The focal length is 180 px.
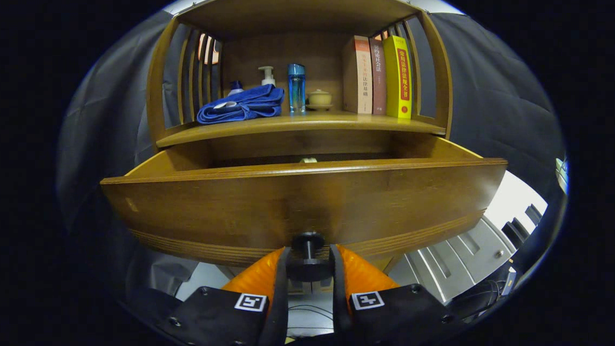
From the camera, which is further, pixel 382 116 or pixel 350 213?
pixel 382 116

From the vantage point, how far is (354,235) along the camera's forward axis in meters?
0.141

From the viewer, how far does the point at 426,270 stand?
45.1 cm

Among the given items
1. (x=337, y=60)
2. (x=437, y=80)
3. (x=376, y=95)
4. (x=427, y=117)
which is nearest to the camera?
(x=437, y=80)

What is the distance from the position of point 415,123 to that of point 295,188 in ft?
0.966

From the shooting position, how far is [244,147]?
16.19 inches

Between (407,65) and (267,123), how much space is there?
1.233 feet

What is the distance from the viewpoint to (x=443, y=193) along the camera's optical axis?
0.430 feet

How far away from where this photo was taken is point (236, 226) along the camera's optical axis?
130 mm

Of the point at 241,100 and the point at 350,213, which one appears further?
the point at 241,100

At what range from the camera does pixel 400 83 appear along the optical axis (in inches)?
12.74

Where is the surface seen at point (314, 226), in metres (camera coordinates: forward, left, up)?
(0.133, -0.006, -0.049)

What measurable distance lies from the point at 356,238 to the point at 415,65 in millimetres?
438

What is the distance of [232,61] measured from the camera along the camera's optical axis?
456 mm

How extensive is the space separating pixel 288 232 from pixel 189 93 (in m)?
0.441

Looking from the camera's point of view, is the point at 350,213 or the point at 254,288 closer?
the point at 254,288

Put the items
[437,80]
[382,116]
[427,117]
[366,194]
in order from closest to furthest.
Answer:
[366,194]
[437,80]
[427,117]
[382,116]

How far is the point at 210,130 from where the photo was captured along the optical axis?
10.11 inches

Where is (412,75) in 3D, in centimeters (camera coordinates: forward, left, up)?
(30.6, -25.0, 27.3)

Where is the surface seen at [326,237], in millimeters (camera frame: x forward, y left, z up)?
(139, -16, -62)

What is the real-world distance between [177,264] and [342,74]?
4.185 feet

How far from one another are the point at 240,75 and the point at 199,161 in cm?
37.6

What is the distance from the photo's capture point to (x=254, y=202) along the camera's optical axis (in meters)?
0.121
